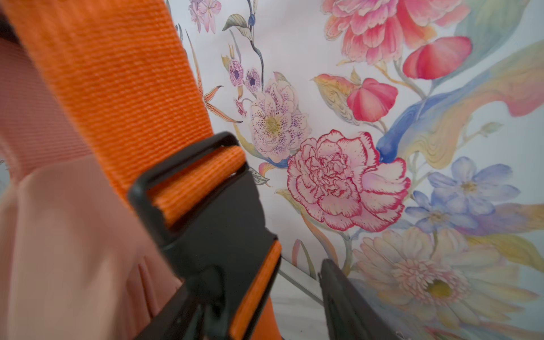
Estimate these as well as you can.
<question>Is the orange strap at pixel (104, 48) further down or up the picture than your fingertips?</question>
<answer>The orange strap at pixel (104, 48) is further up in the picture.</answer>
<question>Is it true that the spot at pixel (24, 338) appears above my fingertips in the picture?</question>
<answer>No.</answer>
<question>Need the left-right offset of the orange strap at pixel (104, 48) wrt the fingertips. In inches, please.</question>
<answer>1.8 in left, roughly.</answer>
